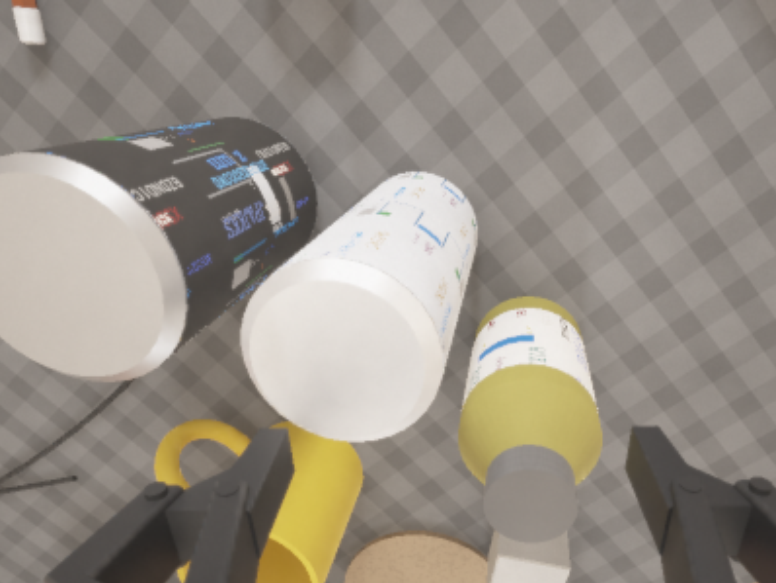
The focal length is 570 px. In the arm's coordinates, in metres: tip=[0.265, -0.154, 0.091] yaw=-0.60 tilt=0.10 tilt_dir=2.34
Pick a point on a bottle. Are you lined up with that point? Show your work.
Bottle: at (529, 418)
Where the gripper would land: (489, 275)
Offset right in the image ≈ 0.018 m
Offset up in the image ≈ -0.018 m
Image right, in the arm's axes = (cos(yaw), sin(yaw)) = (cos(-0.60), sin(-0.60)) = (0.825, -0.565)
Image up, in the arm's axes = (-sin(yaw), cos(yaw)) = (0.565, 0.825)
Move = offset right × image right + offset up × image up = 0.018 × (0.825, -0.565) + (-0.018) × (0.565, 0.825) = (0.005, -0.025) m
Goal = tip + move = (0.265, -0.154) + (0.005, -0.025) = (0.270, -0.179) m
Distance to move = √(0.005² + (-0.025)²) = 0.025 m
Lined up (within 0.02 m)? 0.025 ≥ 0.02, so no
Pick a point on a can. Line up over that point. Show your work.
Can: at (365, 312)
Where the gripper would land: (489, 275)
Offset right in the image ≈ -0.024 m
Offset up in the image ≈ 0.035 m, ignoring height (the point only appears below the landing spot because of the viewpoint)
Image right, in the arm's axes = (cos(yaw), sin(yaw)) = (cos(-0.60), sin(-0.60)) = (0.825, -0.565)
Image up, in the arm's axes = (-sin(yaw), cos(yaw)) = (0.565, 0.825)
Move = offset right × image right + offset up × image up = -0.024 × (0.825, -0.565) + 0.035 × (0.565, 0.825) = (0.000, 0.042) m
Goal = tip + move = (0.265, -0.154) + (0.000, 0.042) = (0.265, -0.112) m
Distance to move = √(0.000² + 0.042²) = 0.042 m
Lined up already (within 0.02 m)? 0.042 ≥ 0.02, so no
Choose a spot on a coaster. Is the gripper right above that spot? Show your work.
Coaster: at (416, 566)
Where the gripper would land: (489, 275)
Offset right in the image ≈ -0.042 m
Offset up in the image ≈ -0.189 m
Image right, in the arm's axes = (cos(yaw), sin(yaw)) = (cos(-0.60), sin(-0.60)) = (0.825, -0.565)
Image up, in the arm's axes = (-sin(yaw), cos(yaw)) = (0.565, 0.825)
Move = offset right × image right + offset up × image up = -0.042 × (0.825, -0.565) + (-0.189) × (0.565, 0.825) = (-0.141, -0.132) m
Goal = tip + move = (0.265, -0.154) + (-0.141, -0.132) = (0.124, -0.286) m
Distance to move = √((-0.141)² + (-0.132)²) = 0.193 m
Lined up (within 0.02 m)? 0.193 ≥ 0.02, so no
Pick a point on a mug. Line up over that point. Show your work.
Mug: at (303, 509)
Where the gripper would land: (489, 275)
Offset right in the image ≈ -0.082 m
Offset up in the image ≈ -0.096 m
Image right, in the arm's axes = (cos(yaw), sin(yaw)) = (cos(-0.60), sin(-0.60)) = (0.825, -0.565)
Image up, in the arm's axes = (-sin(yaw), cos(yaw)) = (0.565, 0.825)
Move = offset right × image right + offset up × image up = -0.082 × (0.825, -0.565) + (-0.096) × (0.565, 0.825) = (-0.122, -0.033) m
Goal = tip + move = (0.265, -0.154) + (-0.122, -0.033) = (0.143, -0.187) m
Distance to move = √((-0.122)² + (-0.033)²) = 0.126 m
Lined up already (within 0.02 m)? 0.126 ≥ 0.02, so no
